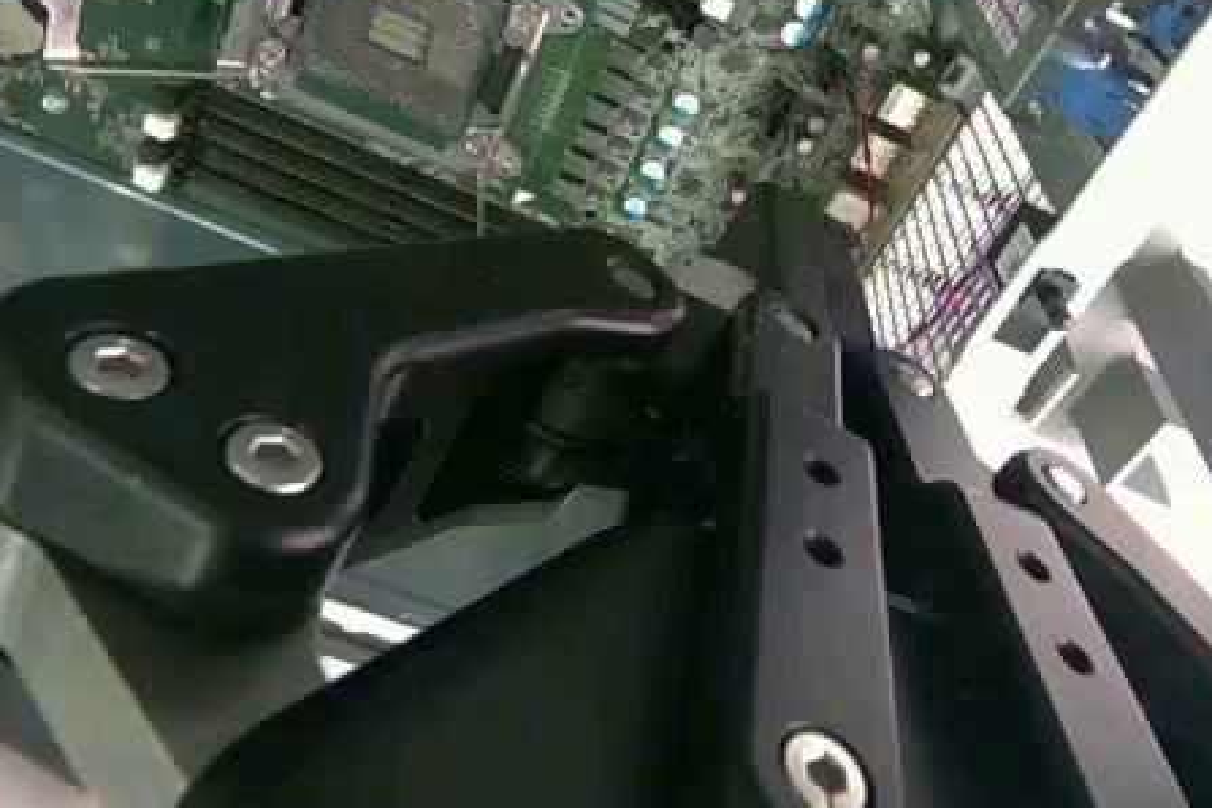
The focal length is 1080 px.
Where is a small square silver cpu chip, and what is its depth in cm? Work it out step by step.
Position in the image: (399, 36)
Edge pixels: (305, 4), (481, 76)
Size in the image = √((481 − 305)² + (76 − 4)²) = 190 px
True size ≈ 5.8 cm
Depth = focal length × true size / size in the image = 1080 × 5.8 / 190 = 33.0 cm
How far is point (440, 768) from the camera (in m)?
0.062
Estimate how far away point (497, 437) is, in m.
0.108
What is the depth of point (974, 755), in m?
0.081
